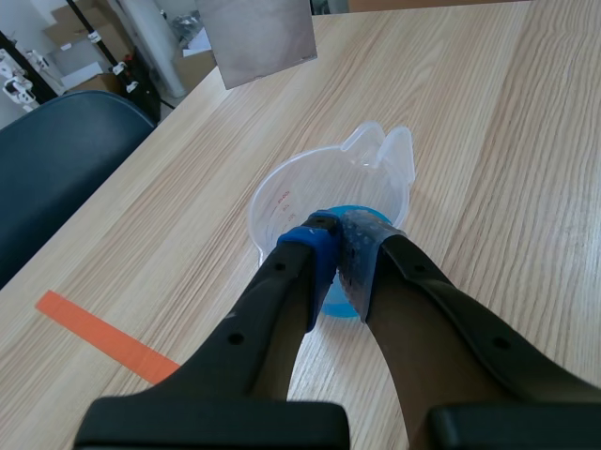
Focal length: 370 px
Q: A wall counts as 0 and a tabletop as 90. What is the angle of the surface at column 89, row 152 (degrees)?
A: 29
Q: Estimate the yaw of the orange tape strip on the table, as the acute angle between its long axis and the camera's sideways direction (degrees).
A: 28
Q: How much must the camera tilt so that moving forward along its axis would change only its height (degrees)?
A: 42
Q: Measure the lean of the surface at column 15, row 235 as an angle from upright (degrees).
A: 19
